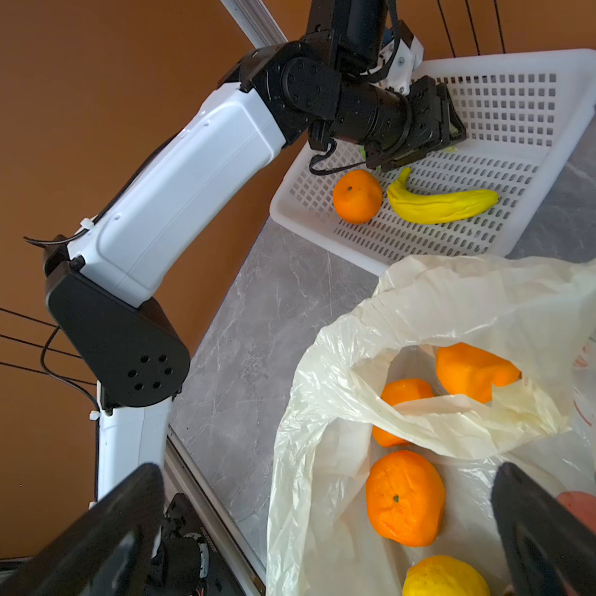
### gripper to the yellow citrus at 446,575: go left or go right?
right

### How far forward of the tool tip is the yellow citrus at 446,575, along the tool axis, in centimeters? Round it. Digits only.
8

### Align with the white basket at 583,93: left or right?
right

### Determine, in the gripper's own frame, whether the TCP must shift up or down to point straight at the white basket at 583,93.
up

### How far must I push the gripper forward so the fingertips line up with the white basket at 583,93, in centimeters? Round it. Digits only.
29

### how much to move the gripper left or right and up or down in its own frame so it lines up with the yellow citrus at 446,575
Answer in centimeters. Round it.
9 right / 21 down

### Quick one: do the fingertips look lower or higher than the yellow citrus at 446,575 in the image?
higher

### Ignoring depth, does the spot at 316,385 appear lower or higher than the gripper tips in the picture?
higher

